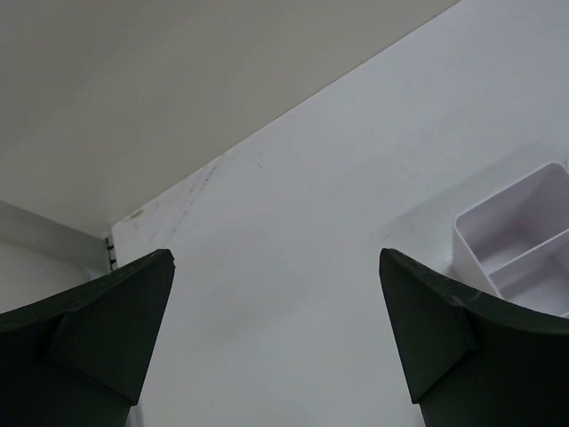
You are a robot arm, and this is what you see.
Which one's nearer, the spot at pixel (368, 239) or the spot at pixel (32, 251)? The spot at pixel (368, 239)
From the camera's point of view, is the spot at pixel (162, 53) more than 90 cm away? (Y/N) N
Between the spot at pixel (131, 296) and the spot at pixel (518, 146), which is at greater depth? The spot at pixel (518, 146)
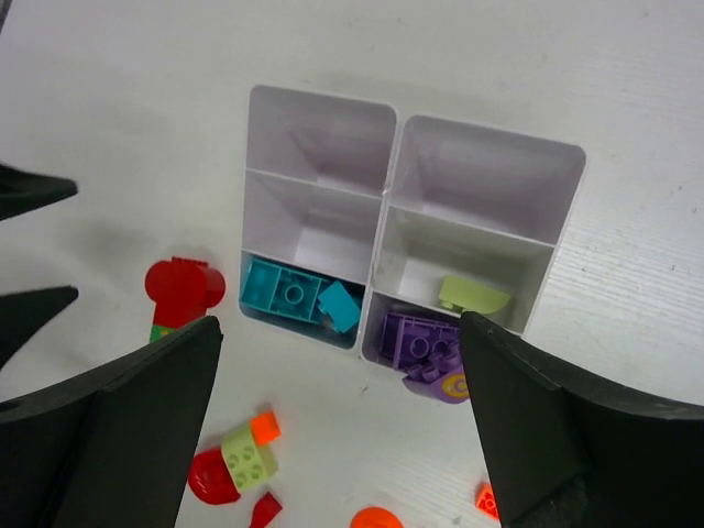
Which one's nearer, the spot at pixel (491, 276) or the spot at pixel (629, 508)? The spot at pixel (629, 508)
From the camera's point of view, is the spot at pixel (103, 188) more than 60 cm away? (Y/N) N
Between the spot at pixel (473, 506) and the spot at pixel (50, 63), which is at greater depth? The spot at pixel (50, 63)
